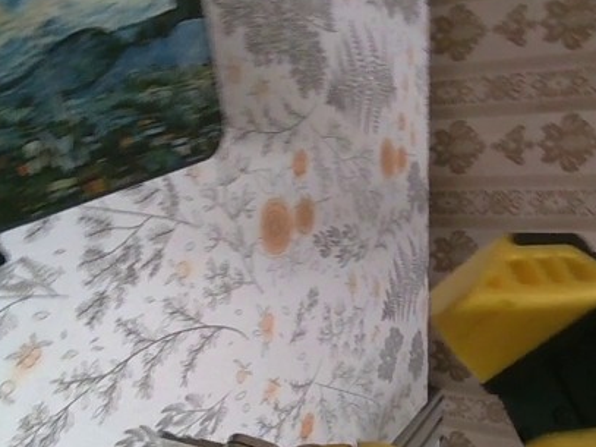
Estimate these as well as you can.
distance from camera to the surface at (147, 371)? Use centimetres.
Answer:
29.1 cm
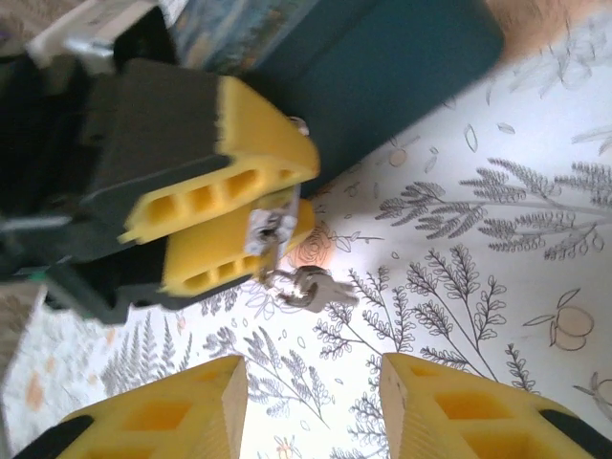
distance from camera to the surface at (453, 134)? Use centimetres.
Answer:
16.3 cm
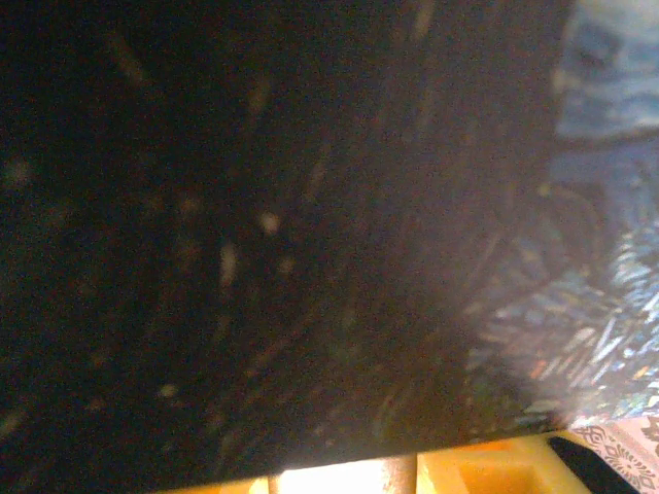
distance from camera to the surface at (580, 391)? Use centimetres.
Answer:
6.0 cm
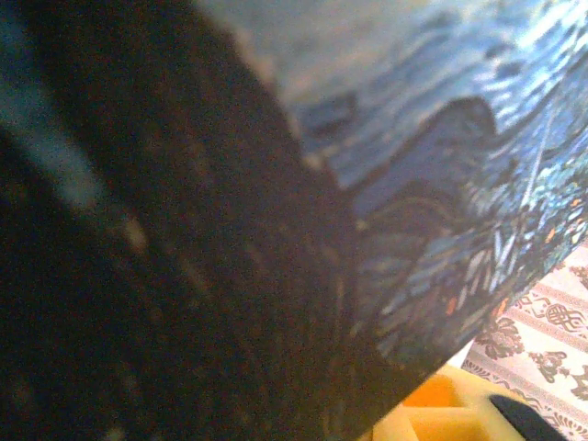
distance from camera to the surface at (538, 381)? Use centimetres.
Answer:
51.3 cm
